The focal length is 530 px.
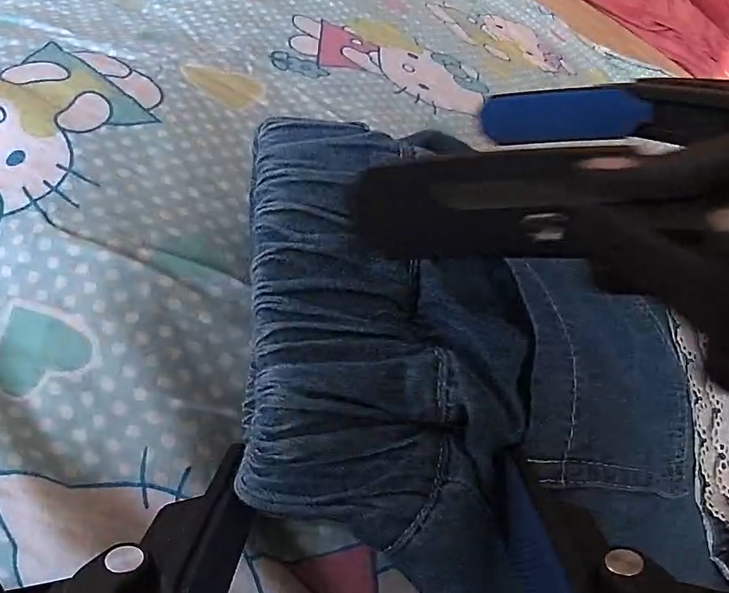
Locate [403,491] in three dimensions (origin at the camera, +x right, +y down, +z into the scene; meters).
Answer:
(0.007, 0.037, 0.095)

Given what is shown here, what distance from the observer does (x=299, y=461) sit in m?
0.09

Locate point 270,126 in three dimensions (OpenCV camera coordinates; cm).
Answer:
(-2.3, -4.2, 12.5)

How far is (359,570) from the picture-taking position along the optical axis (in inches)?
4.80

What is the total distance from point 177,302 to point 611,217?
4.30 inches

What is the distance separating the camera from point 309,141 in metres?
0.12

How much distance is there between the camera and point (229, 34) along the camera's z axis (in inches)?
9.24

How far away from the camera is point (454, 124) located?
0.855 ft

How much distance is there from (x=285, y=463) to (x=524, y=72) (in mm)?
346

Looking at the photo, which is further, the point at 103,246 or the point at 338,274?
the point at 103,246

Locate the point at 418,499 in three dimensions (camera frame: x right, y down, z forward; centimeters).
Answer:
(1.0, 3.9, 9.6)

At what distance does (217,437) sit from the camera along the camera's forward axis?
123mm

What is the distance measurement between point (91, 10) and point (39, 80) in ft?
0.25

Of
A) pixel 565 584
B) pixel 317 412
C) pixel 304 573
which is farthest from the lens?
pixel 304 573

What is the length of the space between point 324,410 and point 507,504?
4.4cm

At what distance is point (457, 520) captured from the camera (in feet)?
0.32

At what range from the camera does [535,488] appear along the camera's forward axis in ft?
0.31

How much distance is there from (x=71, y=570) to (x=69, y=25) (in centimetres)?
22.2

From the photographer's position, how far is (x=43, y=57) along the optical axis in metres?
0.17

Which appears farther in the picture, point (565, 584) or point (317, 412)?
point (317, 412)

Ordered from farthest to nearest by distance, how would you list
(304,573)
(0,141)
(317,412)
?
(0,141), (304,573), (317,412)

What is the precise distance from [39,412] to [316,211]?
82 millimetres

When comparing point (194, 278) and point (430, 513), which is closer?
point (430, 513)
